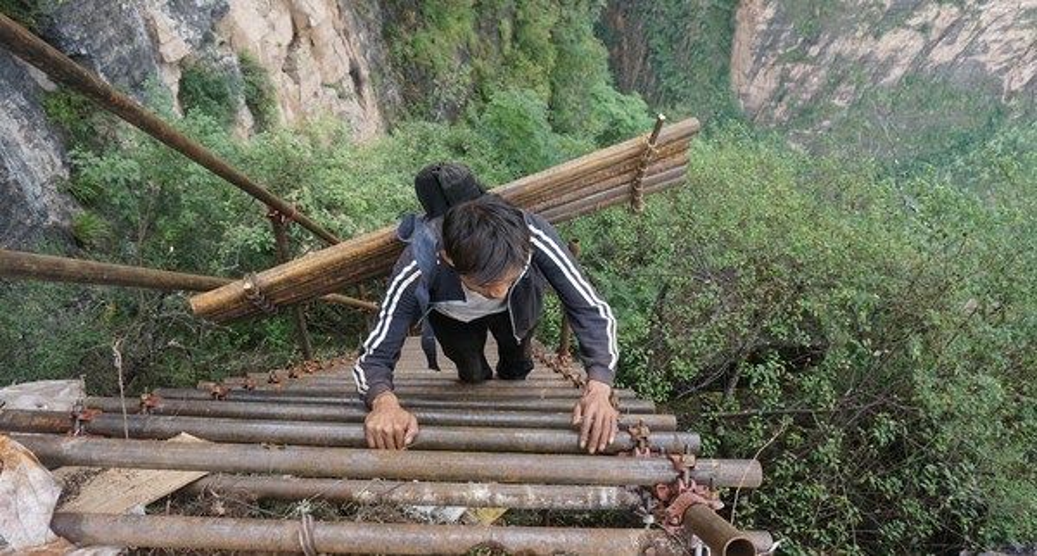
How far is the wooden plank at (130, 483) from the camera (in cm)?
159.8
